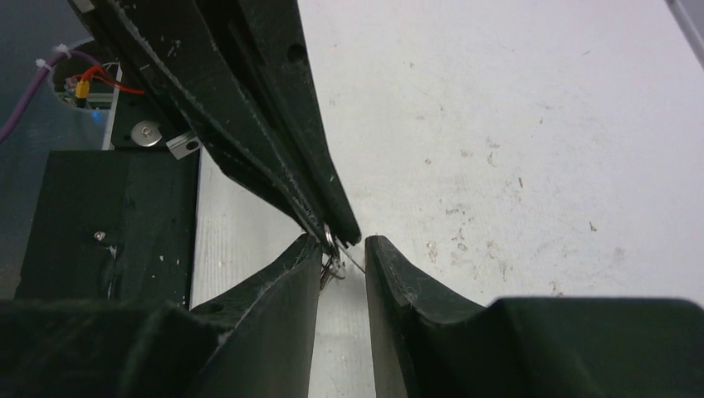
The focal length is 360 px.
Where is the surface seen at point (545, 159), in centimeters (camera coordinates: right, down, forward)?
(23.2, -4.6, 42.5)

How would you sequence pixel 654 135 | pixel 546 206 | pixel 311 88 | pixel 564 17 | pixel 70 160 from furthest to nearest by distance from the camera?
pixel 564 17, pixel 654 135, pixel 546 206, pixel 70 160, pixel 311 88

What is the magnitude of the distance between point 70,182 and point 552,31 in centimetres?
62.9

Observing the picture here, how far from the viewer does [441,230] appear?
0.370m

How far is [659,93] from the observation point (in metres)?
0.498

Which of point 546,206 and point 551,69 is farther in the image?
point 551,69

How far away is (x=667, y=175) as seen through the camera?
44.3cm

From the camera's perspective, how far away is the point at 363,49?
0.452 meters

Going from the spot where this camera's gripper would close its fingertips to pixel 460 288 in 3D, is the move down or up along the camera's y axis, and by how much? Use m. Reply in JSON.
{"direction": "down", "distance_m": 0.069}

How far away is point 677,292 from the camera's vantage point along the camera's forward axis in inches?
15.01

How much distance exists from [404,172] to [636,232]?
0.274 metres

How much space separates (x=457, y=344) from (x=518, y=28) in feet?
1.909

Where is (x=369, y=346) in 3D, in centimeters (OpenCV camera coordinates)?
(1.8, 13.0, 31.7)

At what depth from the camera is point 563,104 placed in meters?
0.464

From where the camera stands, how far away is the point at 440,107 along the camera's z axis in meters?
0.433

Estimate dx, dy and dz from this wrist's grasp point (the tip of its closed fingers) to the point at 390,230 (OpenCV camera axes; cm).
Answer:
(4.4, 1.5, 21.3)

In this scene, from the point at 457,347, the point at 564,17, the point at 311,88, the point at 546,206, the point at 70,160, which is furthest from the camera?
the point at 564,17

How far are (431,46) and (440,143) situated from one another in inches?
5.90

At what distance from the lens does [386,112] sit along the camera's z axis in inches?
16.49

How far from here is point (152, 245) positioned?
0.324 metres

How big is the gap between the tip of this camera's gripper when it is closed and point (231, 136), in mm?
60

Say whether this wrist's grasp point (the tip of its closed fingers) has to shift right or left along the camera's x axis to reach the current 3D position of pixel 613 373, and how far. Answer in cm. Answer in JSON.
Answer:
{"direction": "right", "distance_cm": 2.5}

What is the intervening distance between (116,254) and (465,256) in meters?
0.326

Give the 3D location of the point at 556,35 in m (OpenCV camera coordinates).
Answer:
(0.299, -0.236, 0.515)

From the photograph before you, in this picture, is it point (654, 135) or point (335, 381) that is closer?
point (335, 381)

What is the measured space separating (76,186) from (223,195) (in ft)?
0.437

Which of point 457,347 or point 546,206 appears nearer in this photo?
point 457,347
